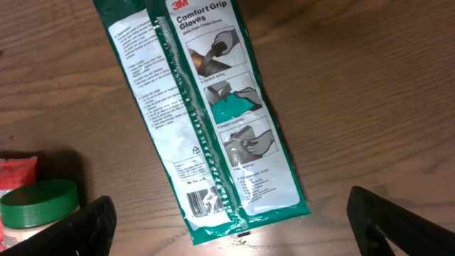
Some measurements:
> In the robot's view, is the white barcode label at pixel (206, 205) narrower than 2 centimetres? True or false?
False
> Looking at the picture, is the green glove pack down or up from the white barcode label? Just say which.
Up
